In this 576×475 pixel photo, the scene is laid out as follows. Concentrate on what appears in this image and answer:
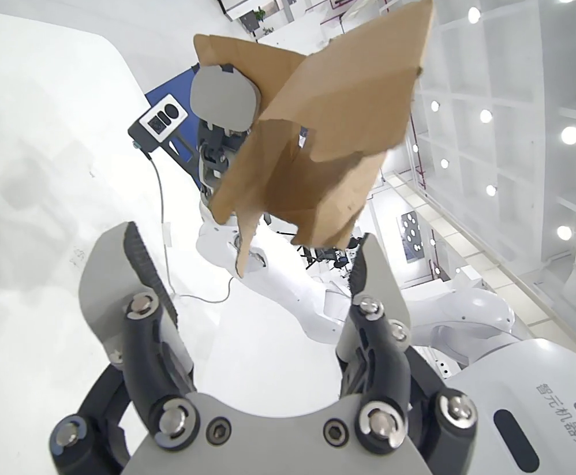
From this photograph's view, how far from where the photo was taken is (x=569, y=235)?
4999 mm

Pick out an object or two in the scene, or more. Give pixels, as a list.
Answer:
- carton (320,130)

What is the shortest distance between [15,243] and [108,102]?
1.085 ft

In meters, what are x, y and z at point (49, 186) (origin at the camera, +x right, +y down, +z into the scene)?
(-0.291, -0.063, 0.315)

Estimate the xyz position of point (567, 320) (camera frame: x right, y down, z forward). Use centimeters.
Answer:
(534.9, 158.0, 508.0)

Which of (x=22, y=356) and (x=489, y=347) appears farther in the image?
(x=489, y=347)

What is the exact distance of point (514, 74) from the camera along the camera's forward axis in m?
4.271

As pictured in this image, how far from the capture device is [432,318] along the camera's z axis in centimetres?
52.8

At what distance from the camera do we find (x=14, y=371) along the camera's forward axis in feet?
0.716

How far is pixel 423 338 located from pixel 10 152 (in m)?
0.706

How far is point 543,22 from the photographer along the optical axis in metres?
3.466

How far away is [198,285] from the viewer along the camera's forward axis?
55.4 centimetres

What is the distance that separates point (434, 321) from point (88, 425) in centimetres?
57.5

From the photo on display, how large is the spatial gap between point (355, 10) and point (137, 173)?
7.675 metres

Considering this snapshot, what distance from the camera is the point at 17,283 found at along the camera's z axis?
0.247 meters

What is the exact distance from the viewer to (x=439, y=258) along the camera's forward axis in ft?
23.120

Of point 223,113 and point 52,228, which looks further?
point 52,228

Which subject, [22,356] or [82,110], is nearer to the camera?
[22,356]
